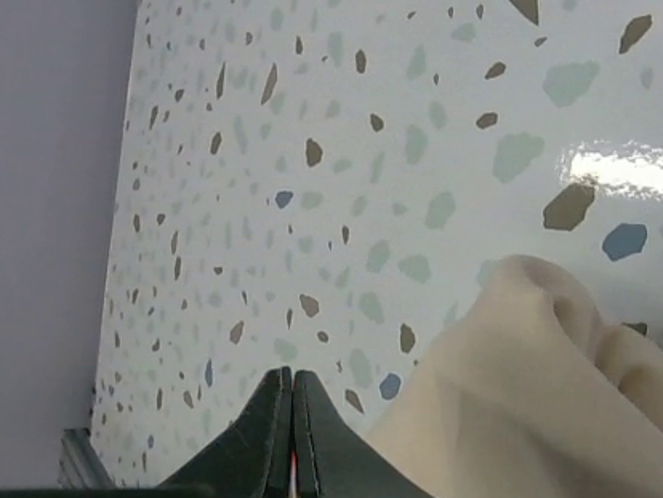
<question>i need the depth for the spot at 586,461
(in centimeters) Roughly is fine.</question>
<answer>Roughly 13 centimeters.</answer>
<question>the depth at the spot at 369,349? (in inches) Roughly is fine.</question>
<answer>Estimated at 13 inches.</answer>
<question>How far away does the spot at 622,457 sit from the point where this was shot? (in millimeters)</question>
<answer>Roughly 130 millimeters.</answer>
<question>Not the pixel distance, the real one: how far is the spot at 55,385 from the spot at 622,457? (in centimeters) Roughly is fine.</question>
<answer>I get 75 centimeters.</answer>
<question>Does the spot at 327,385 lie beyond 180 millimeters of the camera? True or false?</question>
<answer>true</answer>
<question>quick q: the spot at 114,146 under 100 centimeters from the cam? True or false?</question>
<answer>true</answer>
